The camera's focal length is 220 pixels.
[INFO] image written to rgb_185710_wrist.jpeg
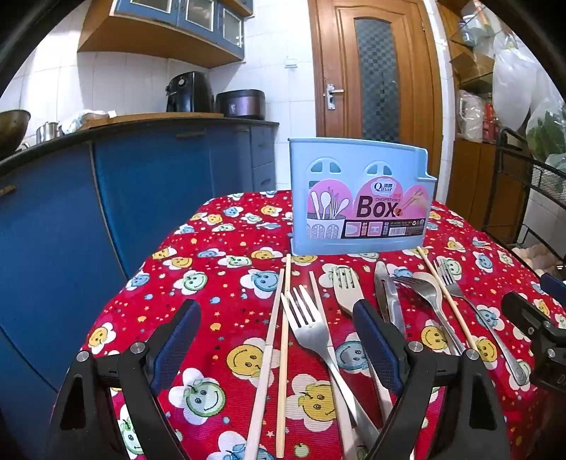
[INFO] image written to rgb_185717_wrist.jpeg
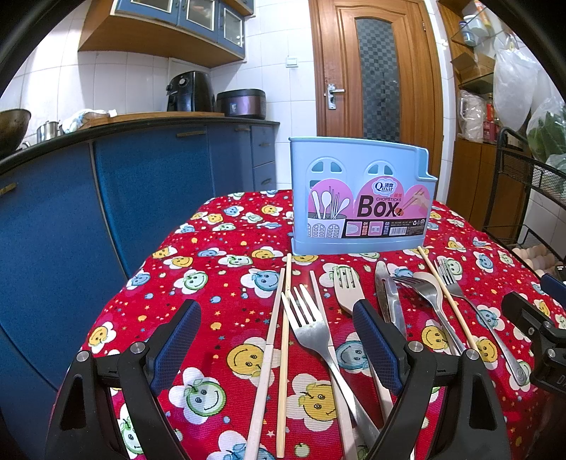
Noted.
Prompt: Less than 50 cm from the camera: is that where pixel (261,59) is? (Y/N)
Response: N

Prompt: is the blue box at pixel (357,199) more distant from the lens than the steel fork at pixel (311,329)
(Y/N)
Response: Y

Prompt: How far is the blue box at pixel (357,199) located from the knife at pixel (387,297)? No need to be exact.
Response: 11 cm

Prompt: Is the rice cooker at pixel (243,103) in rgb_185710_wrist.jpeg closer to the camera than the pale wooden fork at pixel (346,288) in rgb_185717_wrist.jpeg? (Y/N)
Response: N

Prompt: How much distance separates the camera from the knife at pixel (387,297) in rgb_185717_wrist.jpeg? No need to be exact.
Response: 17 cm

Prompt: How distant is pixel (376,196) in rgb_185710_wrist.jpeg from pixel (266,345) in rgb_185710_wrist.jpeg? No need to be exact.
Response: 19 cm

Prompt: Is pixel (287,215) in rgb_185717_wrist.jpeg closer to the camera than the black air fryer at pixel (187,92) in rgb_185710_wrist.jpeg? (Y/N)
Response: Y

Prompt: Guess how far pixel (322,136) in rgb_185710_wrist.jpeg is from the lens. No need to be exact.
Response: 128 cm

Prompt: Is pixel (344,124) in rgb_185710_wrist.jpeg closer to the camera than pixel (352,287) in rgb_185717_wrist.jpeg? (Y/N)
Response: N

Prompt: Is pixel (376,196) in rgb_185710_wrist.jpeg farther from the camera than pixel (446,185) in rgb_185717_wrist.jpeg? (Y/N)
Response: N

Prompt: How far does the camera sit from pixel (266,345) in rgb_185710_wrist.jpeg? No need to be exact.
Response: 14 cm

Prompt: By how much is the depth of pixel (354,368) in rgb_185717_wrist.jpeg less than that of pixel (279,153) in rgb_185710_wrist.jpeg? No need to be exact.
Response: 132 cm

